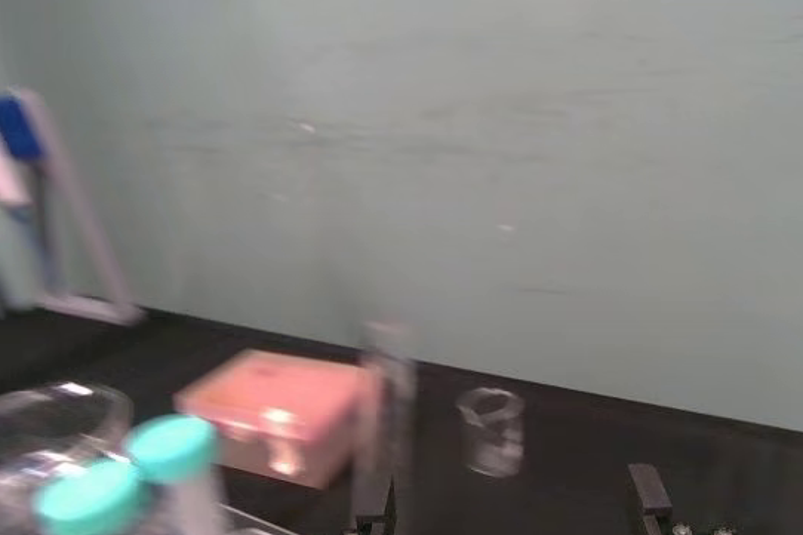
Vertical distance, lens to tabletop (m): 0.280
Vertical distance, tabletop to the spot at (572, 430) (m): 0.000
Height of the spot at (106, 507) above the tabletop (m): 0.124
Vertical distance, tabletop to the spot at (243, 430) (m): 0.044
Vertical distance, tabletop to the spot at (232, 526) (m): 0.066
